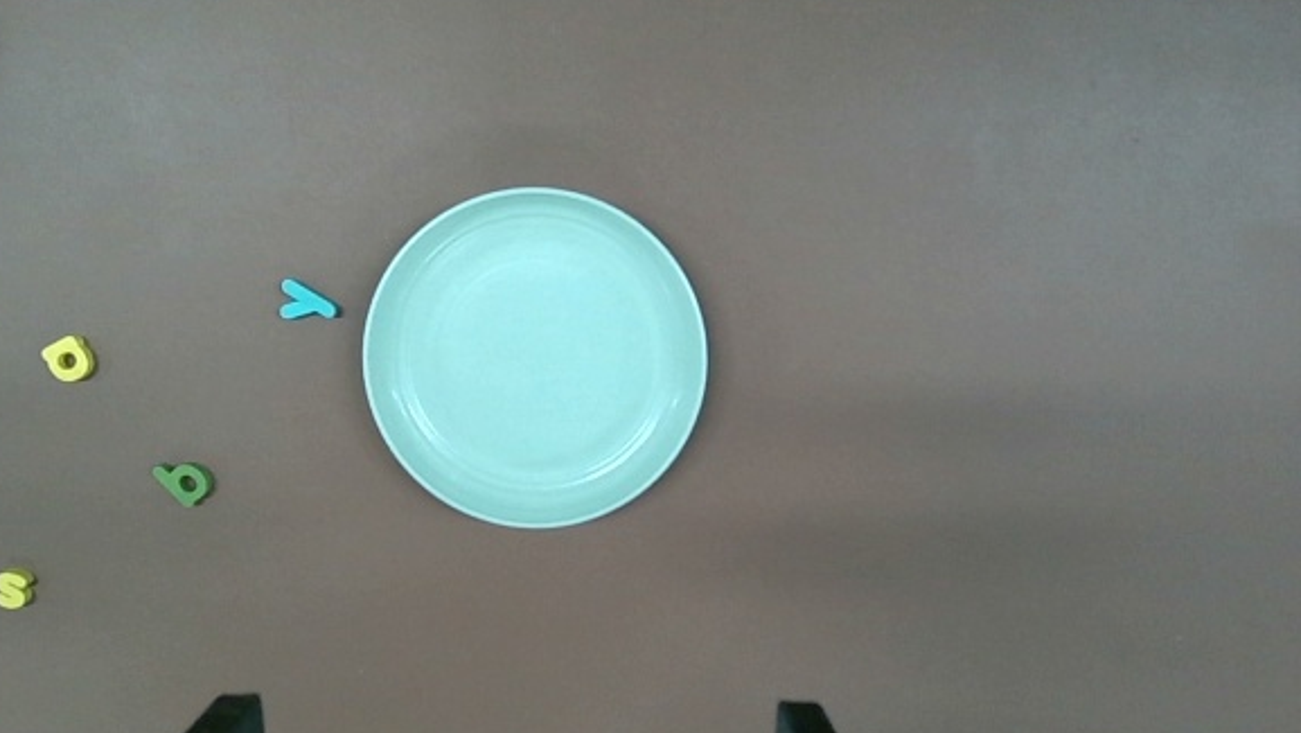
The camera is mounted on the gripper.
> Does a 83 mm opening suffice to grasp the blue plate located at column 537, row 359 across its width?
No.
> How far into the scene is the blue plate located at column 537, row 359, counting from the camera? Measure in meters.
Around 0.523 m.
